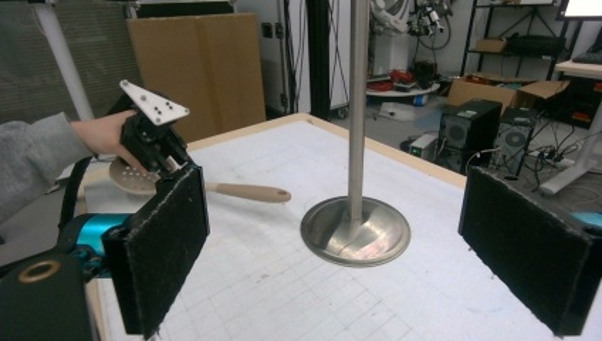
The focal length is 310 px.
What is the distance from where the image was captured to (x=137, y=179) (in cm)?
52.0

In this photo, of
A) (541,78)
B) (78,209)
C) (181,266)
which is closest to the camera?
(181,266)

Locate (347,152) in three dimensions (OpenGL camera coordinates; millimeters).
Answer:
(95, 35, -630)

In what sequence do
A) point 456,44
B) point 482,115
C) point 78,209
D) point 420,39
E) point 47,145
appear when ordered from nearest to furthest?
point 47,145
point 78,209
point 482,115
point 456,44
point 420,39

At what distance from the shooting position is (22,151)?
1.344 feet

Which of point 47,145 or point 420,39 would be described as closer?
point 47,145

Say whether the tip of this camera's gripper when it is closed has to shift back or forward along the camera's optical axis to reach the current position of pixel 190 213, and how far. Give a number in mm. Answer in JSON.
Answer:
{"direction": "back", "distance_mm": 28}

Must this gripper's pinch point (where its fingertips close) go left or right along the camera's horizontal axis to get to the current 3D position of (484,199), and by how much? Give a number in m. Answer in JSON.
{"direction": "right", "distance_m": 0.044}

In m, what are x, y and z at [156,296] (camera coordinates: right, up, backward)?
(-0.032, -0.028, -0.068)

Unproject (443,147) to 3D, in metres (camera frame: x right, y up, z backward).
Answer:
(0.836, 0.134, -1.799)

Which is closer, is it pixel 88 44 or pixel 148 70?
pixel 148 70

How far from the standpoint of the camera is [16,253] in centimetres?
153.4

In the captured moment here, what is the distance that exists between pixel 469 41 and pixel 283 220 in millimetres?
3449

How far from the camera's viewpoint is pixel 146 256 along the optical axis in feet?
0.21

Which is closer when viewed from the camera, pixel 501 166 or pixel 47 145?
pixel 47 145

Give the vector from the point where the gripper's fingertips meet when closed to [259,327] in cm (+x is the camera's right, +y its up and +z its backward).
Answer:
(-4.9, -14.7, -18.8)

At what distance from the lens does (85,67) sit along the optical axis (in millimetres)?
2536

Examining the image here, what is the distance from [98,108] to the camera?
2.67 metres

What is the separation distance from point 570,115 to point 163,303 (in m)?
3.11

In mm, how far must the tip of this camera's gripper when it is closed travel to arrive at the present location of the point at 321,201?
376

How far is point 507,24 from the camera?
116.41 inches

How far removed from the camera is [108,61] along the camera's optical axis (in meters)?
2.61

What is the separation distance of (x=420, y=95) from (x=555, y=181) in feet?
5.58

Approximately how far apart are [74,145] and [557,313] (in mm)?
552

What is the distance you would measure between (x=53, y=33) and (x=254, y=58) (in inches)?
45.45

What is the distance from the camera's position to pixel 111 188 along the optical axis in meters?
0.56
